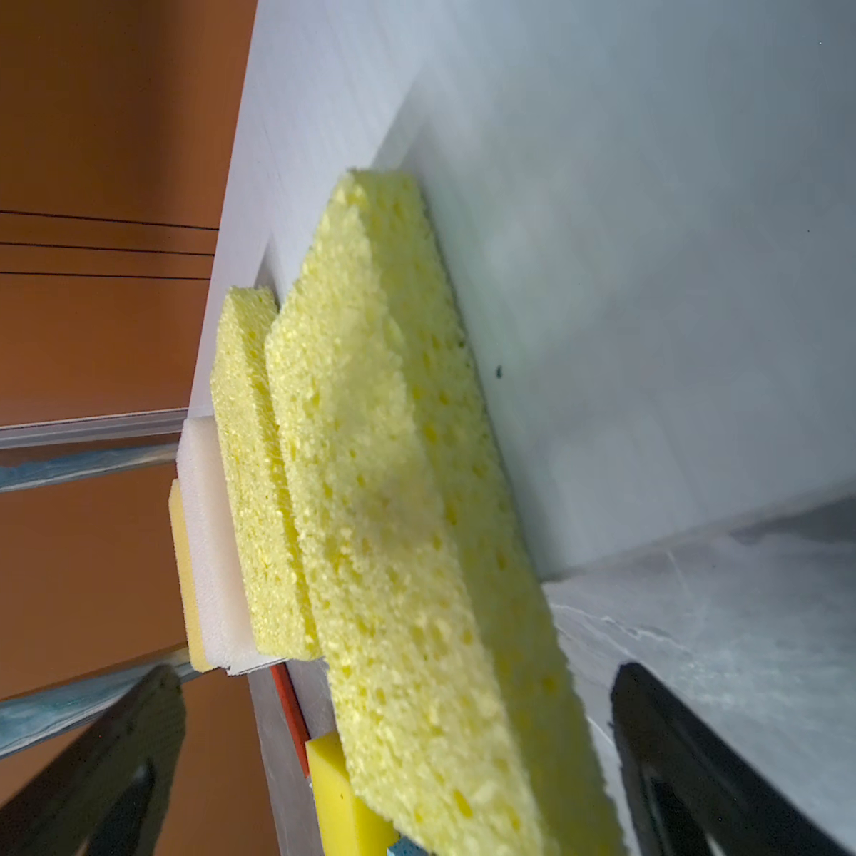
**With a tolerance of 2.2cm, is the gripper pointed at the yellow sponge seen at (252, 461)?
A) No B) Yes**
A)

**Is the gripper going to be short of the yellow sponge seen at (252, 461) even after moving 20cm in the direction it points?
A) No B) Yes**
A)

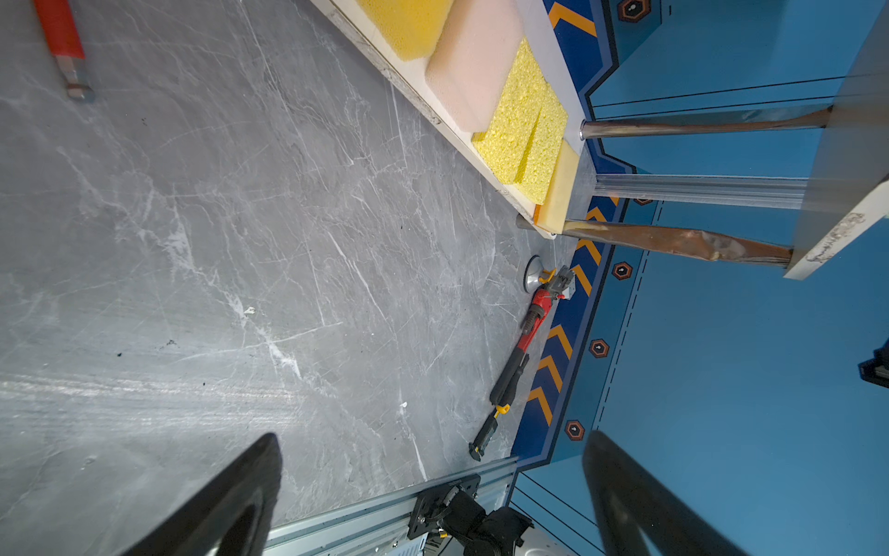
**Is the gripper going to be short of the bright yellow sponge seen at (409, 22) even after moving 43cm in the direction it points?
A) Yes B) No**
B)

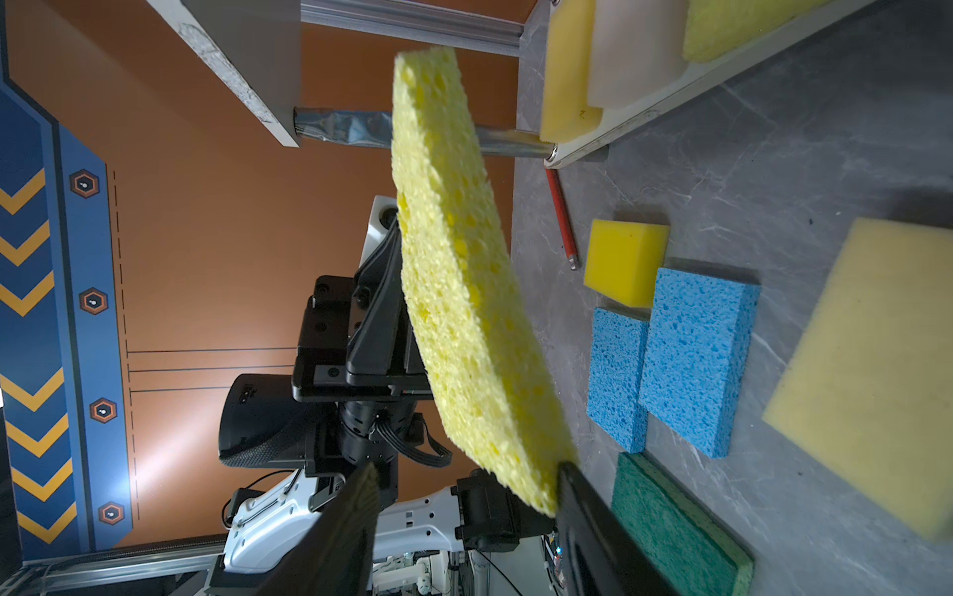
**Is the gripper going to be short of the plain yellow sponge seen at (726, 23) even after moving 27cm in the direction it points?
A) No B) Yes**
A)

